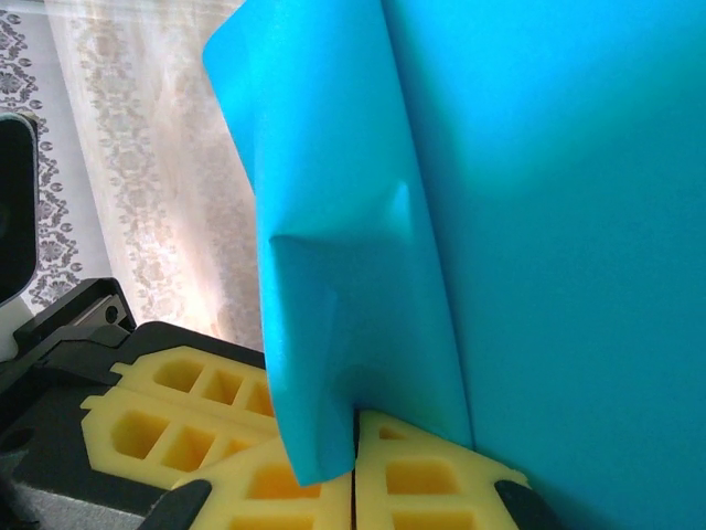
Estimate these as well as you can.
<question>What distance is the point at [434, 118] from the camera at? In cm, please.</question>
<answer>6.4</answer>
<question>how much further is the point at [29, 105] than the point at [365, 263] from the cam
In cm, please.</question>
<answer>54.4</answer>
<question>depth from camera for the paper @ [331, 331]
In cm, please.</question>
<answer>6.9</answer>
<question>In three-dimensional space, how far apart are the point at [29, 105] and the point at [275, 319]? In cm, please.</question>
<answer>75.0</answer>
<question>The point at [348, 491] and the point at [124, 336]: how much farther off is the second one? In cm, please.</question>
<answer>5.4</answer>
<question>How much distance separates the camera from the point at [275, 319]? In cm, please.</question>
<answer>6.2</answer>
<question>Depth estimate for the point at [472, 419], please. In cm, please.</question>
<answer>7.2</answer>
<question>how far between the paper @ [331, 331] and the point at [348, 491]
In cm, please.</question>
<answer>2.3</answer>
